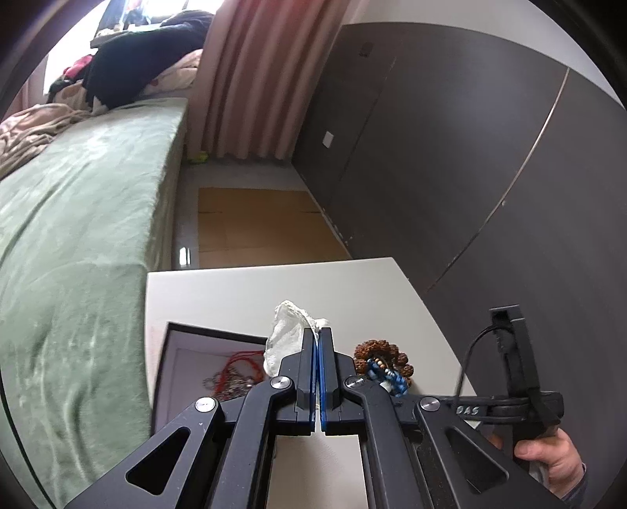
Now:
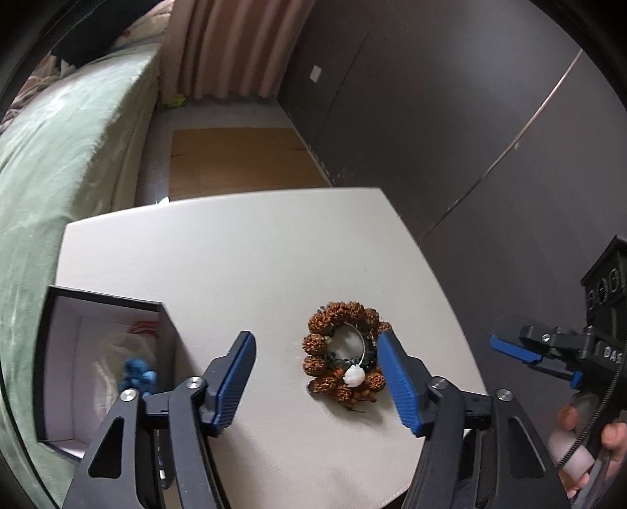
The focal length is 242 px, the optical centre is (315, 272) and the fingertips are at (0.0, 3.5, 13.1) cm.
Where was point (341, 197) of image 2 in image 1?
[362, 266]
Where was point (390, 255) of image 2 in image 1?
[402, 308]
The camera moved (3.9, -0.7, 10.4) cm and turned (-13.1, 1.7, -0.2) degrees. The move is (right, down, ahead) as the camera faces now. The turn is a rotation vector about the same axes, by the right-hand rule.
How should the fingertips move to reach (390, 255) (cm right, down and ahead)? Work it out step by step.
In image 1: (402, 308)
Lens distortion: small
With the camera's turn undone = (402, 308) rotated by (13.1, -1.7, 0.2) degrees = (393, 253)
Parallax in x = 393 - 390 = 3 px, too small to triangulate
Depth by eye ≈ 28.8 cm
Right of the camera ≈ 9.3 cm
Down from the camera ≈ -2.1 cm
Offset = (right, down, depth) - fingertips = (9.3, -2.1, 28.8) - (0.0, 3.5, 13.1) = (9.3, -5.6, 15.7) cm
Between the fingers? no
